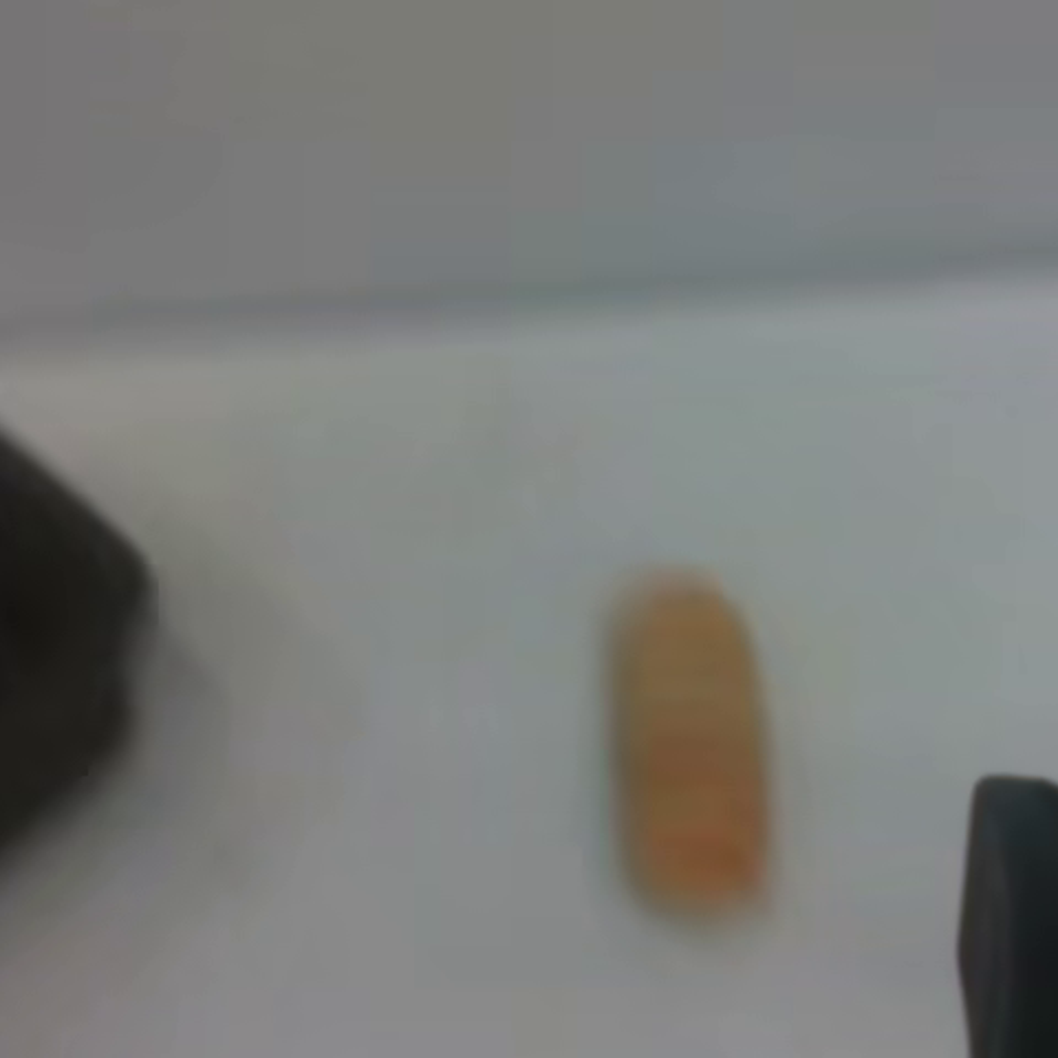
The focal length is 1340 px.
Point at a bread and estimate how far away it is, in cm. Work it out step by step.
Location: (688, 739)
Edges: (616, 748), (766, 739)
Size in the image = √((766 - 616)² + (748 - 739)²) = 150 px
Physical size ≈ 6.0 cm
Depth = focal length · physical size / size in the image = 1340 · 6.0 / 150 = 53.6 cm
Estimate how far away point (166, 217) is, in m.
0.69
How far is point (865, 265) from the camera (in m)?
0.73
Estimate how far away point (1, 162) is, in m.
0.67
